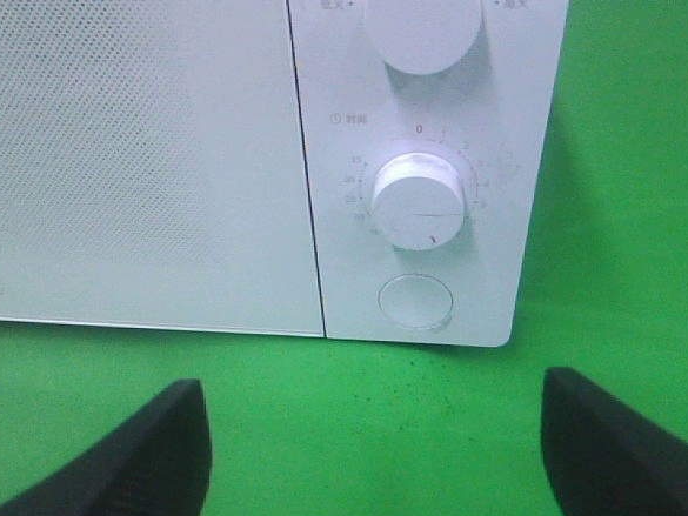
### State whether the round button seen at (415,301) appears left or right of the gripper.
right

### How far forward, along the gripper's axis, is the round button seen at (415,301) from the tips of the jaws? Use m.
0.160 m

